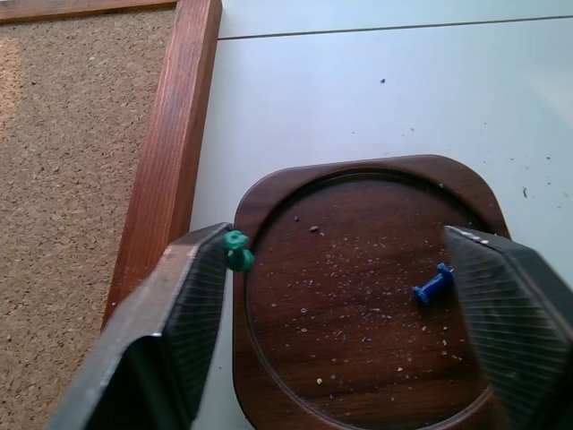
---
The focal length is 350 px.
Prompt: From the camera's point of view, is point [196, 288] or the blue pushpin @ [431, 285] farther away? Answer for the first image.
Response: The blue pushpin @ [431, 285].

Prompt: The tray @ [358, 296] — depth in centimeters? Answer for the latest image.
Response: 13.0 centimeters.

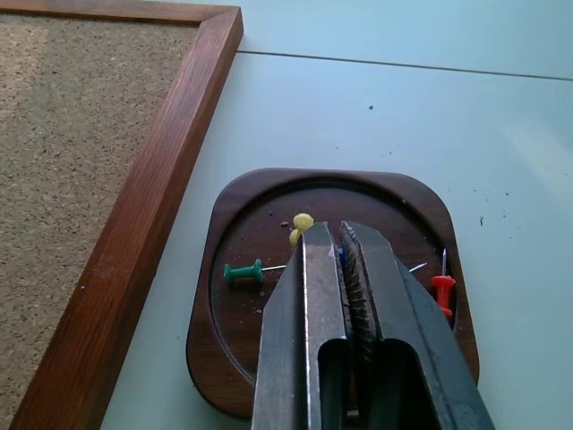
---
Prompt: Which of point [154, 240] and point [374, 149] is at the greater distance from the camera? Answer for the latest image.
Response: Point [374, 149].

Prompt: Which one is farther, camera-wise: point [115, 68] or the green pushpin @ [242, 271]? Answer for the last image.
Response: Point [115, 68].

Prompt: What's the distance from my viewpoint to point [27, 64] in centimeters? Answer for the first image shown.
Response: 19.7 centimeters.

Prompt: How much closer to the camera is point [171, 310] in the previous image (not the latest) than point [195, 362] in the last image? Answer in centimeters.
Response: 6.8 centimeters.

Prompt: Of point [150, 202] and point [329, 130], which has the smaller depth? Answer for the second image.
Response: Point [150, 202].

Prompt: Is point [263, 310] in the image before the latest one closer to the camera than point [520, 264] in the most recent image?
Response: Yes.

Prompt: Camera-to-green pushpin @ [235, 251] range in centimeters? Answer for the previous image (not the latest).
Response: 9.9 centimeters.

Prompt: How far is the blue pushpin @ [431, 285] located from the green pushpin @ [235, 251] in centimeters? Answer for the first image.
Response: 7.6 centimeters.

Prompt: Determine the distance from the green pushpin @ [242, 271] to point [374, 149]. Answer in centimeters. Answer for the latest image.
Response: 10.4 centimeters.

